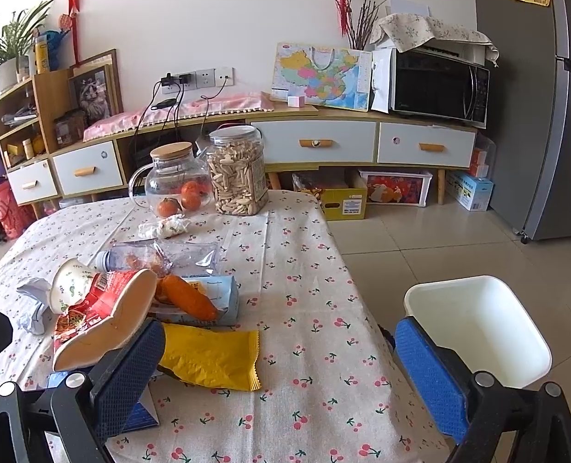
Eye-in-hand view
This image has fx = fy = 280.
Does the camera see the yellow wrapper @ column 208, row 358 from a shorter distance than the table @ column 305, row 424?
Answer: no
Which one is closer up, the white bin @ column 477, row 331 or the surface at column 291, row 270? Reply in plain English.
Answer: The white bin @ column 477, row 331 and the surface at column 291, row 270 differ in depth, and the closer of them is the surface at column 291, row 270.
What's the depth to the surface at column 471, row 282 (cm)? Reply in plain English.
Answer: In this image, the depth of the surface at column 471, row 282 is roughly 41.3cm.
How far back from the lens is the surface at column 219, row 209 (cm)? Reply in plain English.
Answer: The surface at column 219, row 209 sits 52.2cm from the camera.
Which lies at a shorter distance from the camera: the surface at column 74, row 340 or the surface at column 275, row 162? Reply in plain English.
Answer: Looking at the surface at column 74, row 340 and the surface at column 275, row 162, the camera sits closer to the surface at column 74, row 340.
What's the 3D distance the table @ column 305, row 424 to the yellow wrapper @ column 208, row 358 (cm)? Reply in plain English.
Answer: The actual distance between the table @ column 305, row 424 and the yellow wrapper @ column 208, row 358 is close to 10.7cm.
